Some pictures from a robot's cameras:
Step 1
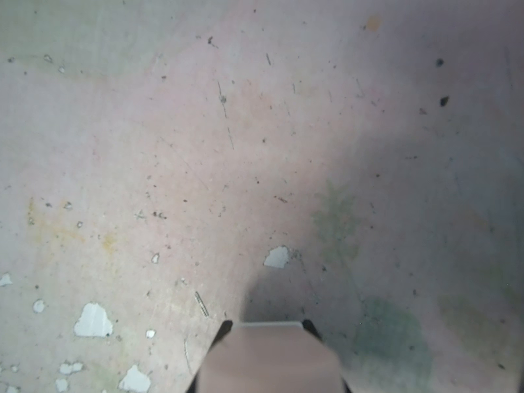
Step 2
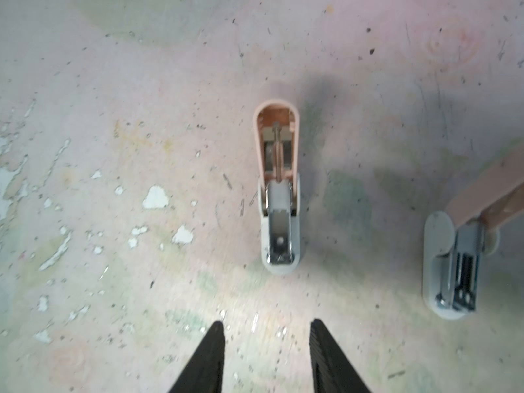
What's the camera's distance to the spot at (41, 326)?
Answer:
17.9cm
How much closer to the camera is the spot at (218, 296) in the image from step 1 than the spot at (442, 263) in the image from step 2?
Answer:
3.8cm
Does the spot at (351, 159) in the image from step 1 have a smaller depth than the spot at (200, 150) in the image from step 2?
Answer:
Yes
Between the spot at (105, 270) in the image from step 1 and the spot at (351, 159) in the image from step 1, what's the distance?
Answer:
13.1cm
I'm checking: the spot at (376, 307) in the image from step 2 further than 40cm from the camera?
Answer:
No
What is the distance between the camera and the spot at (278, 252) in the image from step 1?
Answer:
10.3cm
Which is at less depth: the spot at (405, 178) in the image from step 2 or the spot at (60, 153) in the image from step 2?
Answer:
The spot at (405, 178) in the image from step 2
